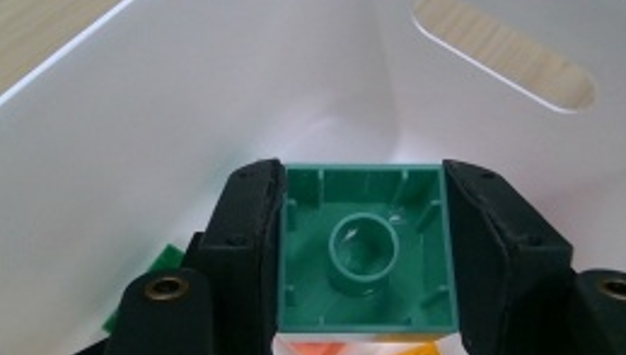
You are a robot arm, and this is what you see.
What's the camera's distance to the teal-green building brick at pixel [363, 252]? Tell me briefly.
Looks like 0.093 metres.
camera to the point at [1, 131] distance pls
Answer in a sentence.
I'd say 0.145 metres.
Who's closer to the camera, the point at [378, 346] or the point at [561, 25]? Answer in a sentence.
I'd say the point at [561, 25].
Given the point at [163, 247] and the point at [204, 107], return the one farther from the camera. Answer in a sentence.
The point at [163, 247] is farther.
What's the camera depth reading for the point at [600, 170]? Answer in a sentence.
The depth is 0.222 metres.
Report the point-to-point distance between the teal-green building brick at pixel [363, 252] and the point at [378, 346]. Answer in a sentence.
I get 0.175 metres.
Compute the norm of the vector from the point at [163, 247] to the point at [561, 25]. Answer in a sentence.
The distance is about 0.201 metres.
